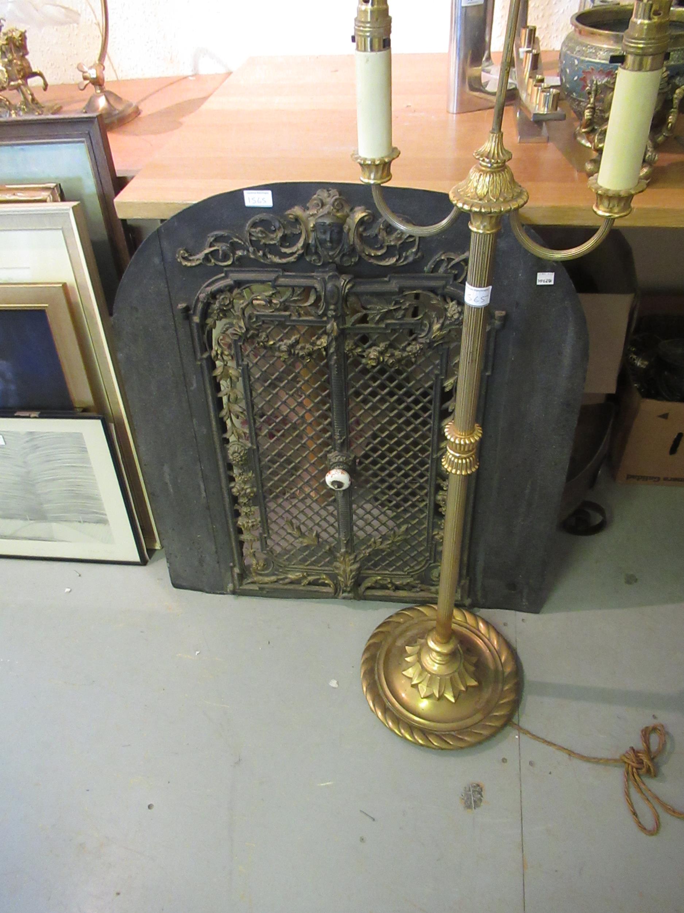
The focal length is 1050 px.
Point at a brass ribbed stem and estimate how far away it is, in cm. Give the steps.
Position in the image: (464, 413)
Edge pixels: (442, 640), (486, 220)
Span in pixels = √((486 − 442)² + (640 − 220)²) = 422 px
Actual span ≈ 51.7 cm
Distance from the camera = focal length × actual span ÷ span in pixels = 1050 × 51.7 ÷ 422 = 128.6 cm
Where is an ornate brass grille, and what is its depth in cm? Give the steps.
Position in the image: (331, 400)
Edge pixels: (315, 197), (347, 594)
Span in pixels = √((347 − 315)² + (594 − 197)²) = 398 px
Actual span ≈ 58.0 cm
Distance from the camera = focal length × actual span ÷ span in pixels = 1050 × 58.0 ÷ 398 = 153.0 cm
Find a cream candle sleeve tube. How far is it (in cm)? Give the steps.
Position in the image: (628, 128)
Edge pixels: (615, 189), (641, 70)
Span in pixels = √((641 − 615)² + (189 − 70)²) = 122 px
Actual span ≈ 11.9 cm
Distance from the camera = focal length × actual span ÷ span in pixels = 1050 × 11.9 ÷ 122 = 102.4 cm
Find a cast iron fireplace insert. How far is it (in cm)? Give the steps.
Position in the image: (340, 395)
Edge pixels: (118, 304), (559, 490)
Span in pixels = √((559 − 118)² + (490 − 304)²) = 479 px
Actual span ≈ 69.1 cm
Distance from the camera = focal length × actual span ÷ span in pixels = 1050 × 69.1 ÷ 479 = 151.5 cm
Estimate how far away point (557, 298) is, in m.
1.381
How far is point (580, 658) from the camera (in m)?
1.638
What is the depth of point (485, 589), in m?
1.688
